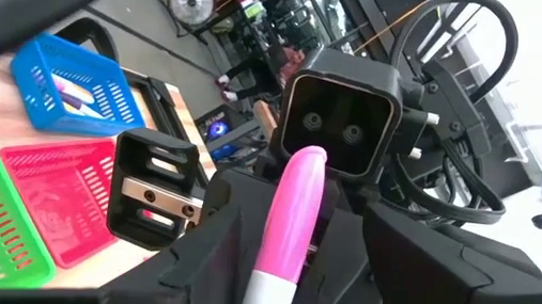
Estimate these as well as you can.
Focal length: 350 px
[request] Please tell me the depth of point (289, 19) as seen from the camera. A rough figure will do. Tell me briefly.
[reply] It's roughly 4.08m from the lens.
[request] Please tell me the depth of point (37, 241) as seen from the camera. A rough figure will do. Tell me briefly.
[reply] It's roughly 0.27m from the lens.
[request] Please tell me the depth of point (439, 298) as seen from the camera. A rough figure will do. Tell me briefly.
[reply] It's roughly 0.07m from the lens.
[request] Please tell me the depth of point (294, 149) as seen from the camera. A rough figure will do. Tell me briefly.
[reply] It's roughly 0.16m from the lens.
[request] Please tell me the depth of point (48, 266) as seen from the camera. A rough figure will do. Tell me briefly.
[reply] It's roughly 0.27m from the lens.
